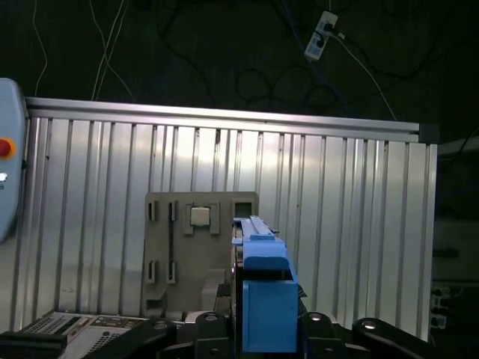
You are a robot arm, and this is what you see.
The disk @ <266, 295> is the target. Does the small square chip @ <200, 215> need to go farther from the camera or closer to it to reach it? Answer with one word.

Closer

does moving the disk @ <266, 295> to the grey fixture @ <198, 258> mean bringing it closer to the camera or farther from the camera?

Farther

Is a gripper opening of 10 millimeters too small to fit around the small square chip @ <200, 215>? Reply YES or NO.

YES

